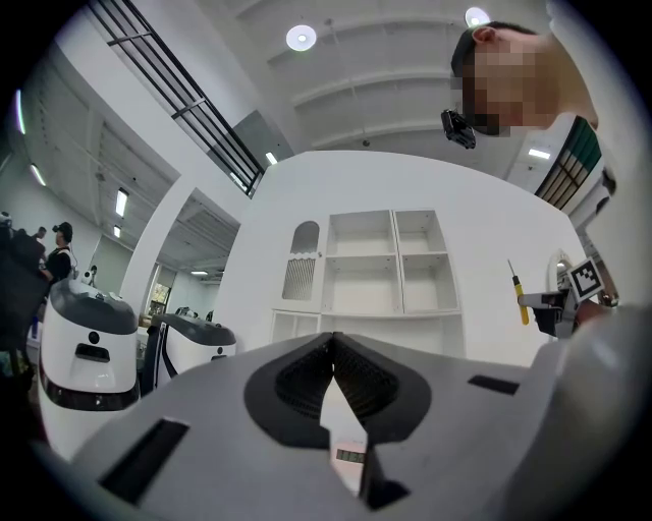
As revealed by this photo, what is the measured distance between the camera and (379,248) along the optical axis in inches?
41.95

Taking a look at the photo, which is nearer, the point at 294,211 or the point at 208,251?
the point at 294,211

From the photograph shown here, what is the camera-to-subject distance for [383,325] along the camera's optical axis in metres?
0.89

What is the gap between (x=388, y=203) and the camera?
125.4cm

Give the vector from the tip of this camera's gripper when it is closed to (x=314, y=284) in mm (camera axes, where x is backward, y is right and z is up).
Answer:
(-699, -88, -85)

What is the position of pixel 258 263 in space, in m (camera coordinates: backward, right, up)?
(-1.466, -0.715, -0.046)

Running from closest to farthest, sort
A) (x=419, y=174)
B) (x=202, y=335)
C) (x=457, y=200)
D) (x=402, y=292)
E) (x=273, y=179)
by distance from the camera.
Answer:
(x=402, y=292) < (x=202, y=335) < (x=457, y=200) < (x=419, y=174) < (x=273, y=179)

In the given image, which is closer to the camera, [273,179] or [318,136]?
[273,179]

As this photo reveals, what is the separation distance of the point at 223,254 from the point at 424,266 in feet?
13.24

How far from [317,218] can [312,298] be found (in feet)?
1.74

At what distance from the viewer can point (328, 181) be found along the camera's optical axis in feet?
5.41

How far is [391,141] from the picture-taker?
391.6 centimetres

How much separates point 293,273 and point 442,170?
1.72 m

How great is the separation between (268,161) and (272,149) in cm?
59.6

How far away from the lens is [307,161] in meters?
2.06

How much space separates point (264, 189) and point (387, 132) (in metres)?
4.16

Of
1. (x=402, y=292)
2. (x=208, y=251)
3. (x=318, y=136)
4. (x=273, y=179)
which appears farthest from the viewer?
(x=318, y=136)

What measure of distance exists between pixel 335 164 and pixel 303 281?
5.374ft

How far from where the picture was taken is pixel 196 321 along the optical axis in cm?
85.6

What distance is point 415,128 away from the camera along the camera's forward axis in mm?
3404

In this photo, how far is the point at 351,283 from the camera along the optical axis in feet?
3.35

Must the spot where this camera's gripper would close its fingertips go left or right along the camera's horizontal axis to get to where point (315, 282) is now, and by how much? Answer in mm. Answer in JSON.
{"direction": "left", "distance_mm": 83}

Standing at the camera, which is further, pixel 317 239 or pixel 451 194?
pixel 451 194

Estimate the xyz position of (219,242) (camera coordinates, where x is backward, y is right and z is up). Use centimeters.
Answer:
(-275.2, -224.4, 32.5)

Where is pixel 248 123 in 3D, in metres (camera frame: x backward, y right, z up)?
(-2.689, -1.923, 3.204)

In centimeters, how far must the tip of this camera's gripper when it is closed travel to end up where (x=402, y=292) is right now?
68.6

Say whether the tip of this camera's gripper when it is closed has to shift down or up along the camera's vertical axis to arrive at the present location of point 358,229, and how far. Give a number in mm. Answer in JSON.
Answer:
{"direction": "up", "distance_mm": 270}
